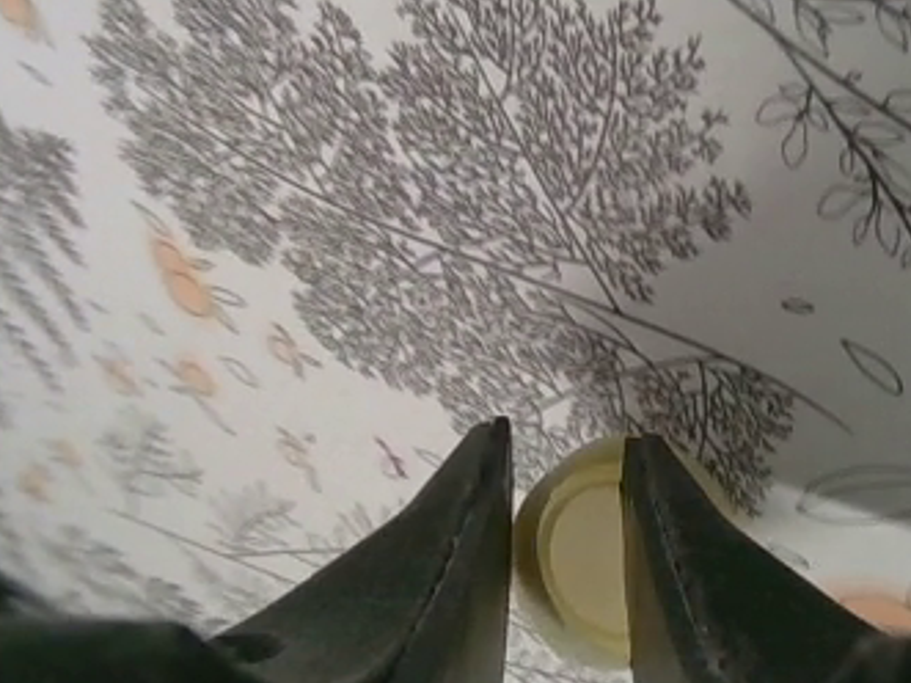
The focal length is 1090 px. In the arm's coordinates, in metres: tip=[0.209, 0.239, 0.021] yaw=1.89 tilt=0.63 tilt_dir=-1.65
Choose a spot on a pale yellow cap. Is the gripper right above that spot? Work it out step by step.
Pale yellow cap: at (576, 560)
Spot straight below the gripper: (567, 451)
Gap right in the image ≈ 0.009 m
Gap up in the image ≈ -0.004 m
Image right, in the arm's axes = (cos(yaw), sin(yaw)) = (cos(1.89), sin(1.89)) = (-0.314, 0.949)
Image up, in the arm's axes = (-sin(yaw), cos(yaw)) = (-0.949, -0.314)
Move = gap right × image right + gap up × image up = 0.009 × (-0.314, 0.949) + (-0.004) × (-0.949, -0.314) = (0.001, 0.010) m
Goal = tip + move = (0.209, 0.239) + (0.001, 0.010) = (0.210, 0.249) m
Distance to move = √(0.001² + 0.010²) = 0.010 m
Lined up (within 0.02 m)? 0.010 < 0.02, so yes
